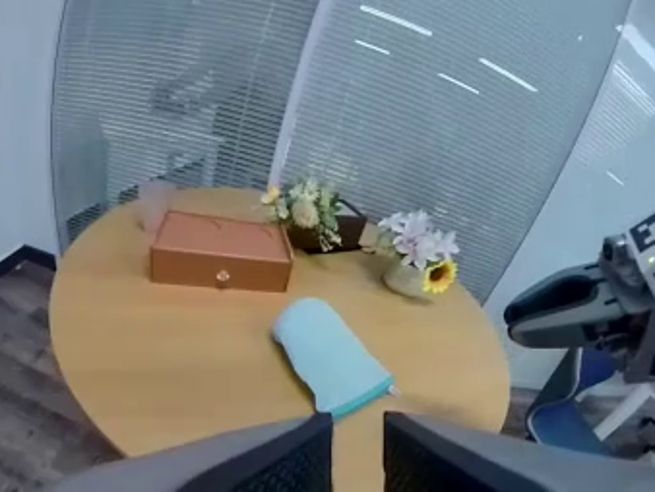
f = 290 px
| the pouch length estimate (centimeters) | 18.9 |
